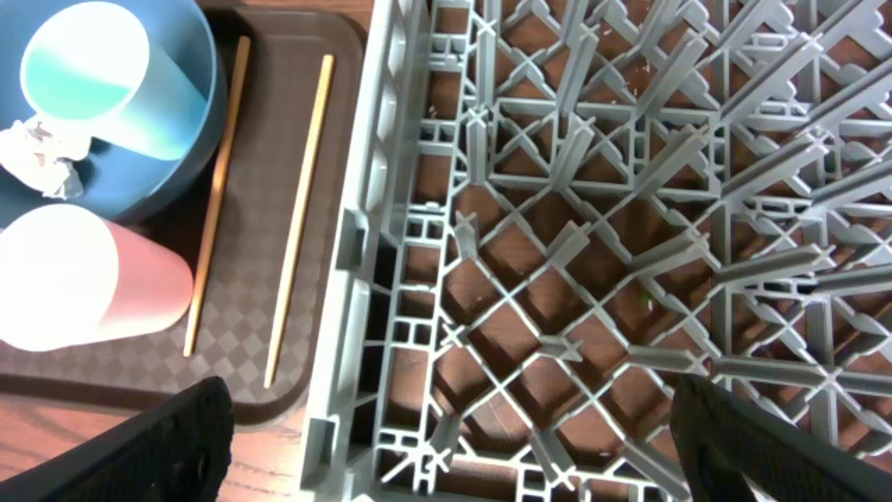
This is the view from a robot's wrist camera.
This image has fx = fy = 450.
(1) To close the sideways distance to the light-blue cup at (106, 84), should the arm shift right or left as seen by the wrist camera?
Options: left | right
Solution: left
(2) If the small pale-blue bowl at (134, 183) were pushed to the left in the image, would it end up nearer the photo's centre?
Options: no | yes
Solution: no
